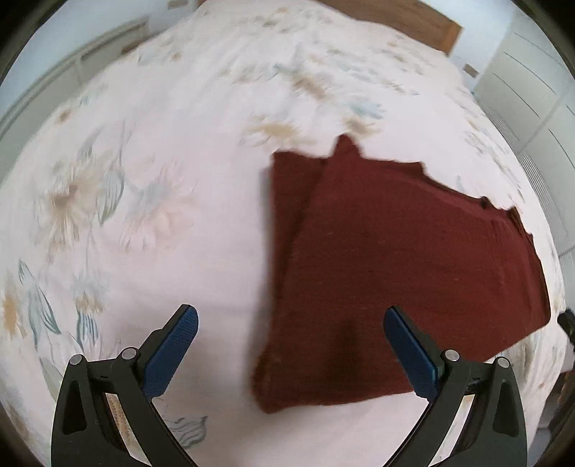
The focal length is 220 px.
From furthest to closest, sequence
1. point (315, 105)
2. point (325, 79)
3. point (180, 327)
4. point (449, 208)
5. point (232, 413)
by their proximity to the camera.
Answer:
1. point (325, 79)
2. point (315, 105)
3. point (449, 208)
4. point (232, 413)
5. point (180, 327)

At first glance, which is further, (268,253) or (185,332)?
(268,253)

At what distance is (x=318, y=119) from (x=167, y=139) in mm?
188

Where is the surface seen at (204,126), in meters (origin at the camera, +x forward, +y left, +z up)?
(0.219, 0.099, 0.135)

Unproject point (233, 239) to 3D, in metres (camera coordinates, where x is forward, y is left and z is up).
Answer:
(0.172, 0.044, 0.002)

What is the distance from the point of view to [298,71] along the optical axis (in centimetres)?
32.3

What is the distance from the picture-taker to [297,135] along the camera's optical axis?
230 mm

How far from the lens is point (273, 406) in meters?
0.121

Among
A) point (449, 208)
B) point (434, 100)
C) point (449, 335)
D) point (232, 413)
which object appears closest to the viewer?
point (232, 413)

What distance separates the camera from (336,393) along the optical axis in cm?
12.6

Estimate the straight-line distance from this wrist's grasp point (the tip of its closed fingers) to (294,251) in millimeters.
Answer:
43

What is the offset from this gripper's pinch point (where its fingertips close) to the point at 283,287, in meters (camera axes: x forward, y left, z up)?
(0.022, 0.004, 0.002)

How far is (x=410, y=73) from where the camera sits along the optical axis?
50.3cm

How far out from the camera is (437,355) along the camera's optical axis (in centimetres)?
6.3

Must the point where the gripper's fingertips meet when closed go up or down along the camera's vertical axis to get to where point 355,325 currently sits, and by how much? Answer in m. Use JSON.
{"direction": "down", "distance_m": 0.025}

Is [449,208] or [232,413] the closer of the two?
[232,413]

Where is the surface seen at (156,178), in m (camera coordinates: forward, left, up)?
(0.182, 0.130, 0.062)

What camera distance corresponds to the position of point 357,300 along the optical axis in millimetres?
152

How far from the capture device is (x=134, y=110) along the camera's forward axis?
8.80 inches

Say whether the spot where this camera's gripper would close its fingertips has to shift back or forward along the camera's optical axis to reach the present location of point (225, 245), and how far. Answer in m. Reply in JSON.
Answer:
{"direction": "forward", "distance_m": 0.038}

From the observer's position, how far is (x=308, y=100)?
0.272 metres

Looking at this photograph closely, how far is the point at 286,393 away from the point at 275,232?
11.9 centimetres

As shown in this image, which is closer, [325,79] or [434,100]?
[325,79]

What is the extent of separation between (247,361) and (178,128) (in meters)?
0.254

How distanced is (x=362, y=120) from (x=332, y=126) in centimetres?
6.2

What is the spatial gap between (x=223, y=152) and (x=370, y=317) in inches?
7.97

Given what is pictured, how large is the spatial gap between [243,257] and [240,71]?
340 mm
